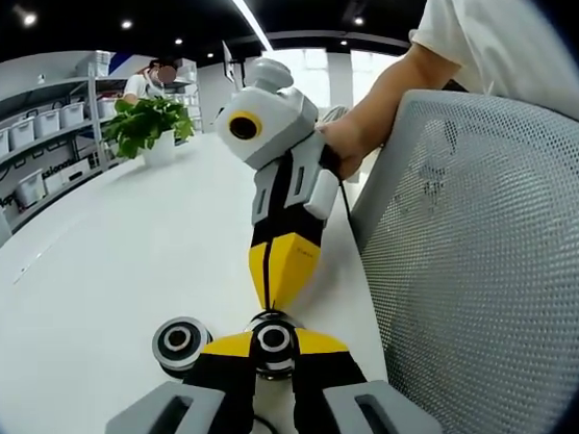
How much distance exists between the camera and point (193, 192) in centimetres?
41.2

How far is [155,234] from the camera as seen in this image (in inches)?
10.75

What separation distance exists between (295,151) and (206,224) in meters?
0.175

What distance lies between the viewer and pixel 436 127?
16.9 centimetres

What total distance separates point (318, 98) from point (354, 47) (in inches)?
64.97

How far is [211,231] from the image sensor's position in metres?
0.271

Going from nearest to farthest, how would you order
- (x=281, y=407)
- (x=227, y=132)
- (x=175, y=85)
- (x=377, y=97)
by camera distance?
1. (x=281, y=407)
2. (x=227, y=132)
3. (x=377, y=97)
4. (x=175, y=85)

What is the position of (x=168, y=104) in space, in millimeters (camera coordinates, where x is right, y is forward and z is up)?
(-439, 649, 422)

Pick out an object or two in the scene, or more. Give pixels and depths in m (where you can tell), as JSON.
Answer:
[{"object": "grey mesh chair", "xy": [475, 270]}, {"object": "wheel", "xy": [274, 339], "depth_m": 0.118}]

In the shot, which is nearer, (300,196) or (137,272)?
(300,196)

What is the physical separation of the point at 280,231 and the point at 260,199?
0.175ft

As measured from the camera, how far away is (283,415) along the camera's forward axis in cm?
8.7

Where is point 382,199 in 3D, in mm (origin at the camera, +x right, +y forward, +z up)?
(106, 236, 21)

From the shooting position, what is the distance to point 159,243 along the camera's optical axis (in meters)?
0.253

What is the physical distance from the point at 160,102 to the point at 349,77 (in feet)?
16.357

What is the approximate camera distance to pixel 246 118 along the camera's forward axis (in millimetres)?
160

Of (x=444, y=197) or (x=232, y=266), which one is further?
(x=232, y=266)

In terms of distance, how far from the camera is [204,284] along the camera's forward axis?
188mm
